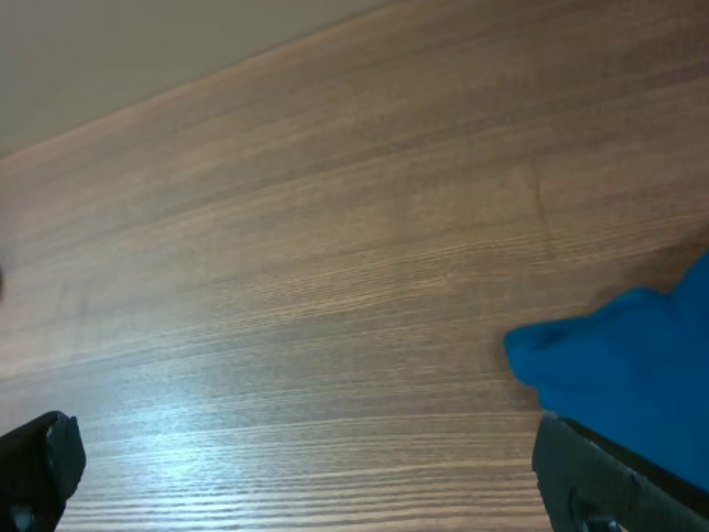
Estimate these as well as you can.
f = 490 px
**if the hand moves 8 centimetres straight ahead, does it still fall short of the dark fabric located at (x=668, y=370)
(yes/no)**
yes

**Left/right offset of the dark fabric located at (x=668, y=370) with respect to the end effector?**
Maybe 19.5 centimetres right.

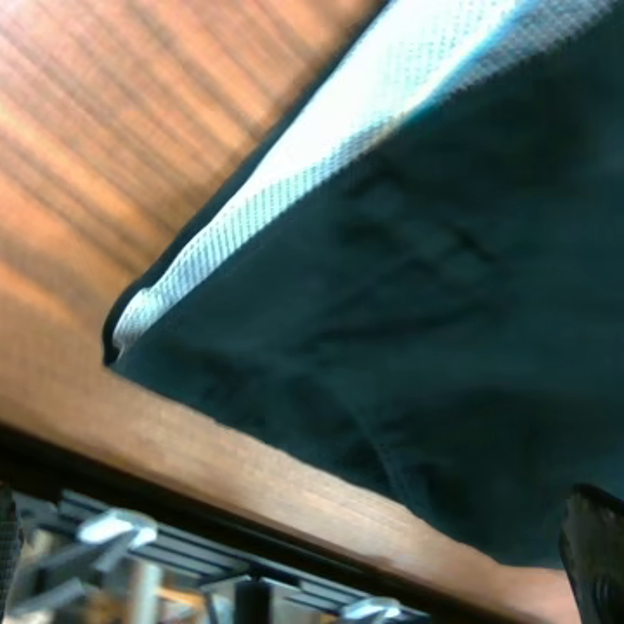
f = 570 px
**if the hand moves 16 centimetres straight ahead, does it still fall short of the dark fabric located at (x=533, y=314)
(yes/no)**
no

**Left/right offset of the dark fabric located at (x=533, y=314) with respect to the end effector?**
Maybe 7.5 centimetres right.

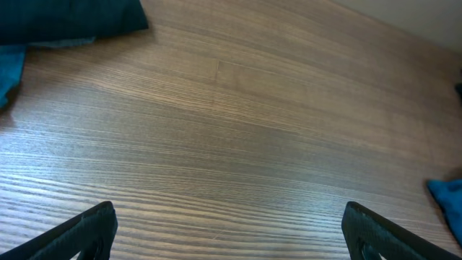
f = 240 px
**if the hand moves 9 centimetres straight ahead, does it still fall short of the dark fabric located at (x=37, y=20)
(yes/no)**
yes

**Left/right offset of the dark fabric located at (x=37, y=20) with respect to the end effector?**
Maybe 20.9 centimetres left.

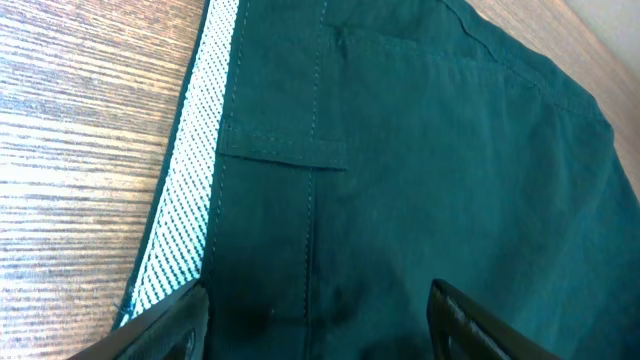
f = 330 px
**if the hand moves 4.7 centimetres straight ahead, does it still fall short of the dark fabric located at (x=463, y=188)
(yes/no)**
yes

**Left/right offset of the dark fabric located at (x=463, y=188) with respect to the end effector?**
Maybe 8.1 centimetres right.

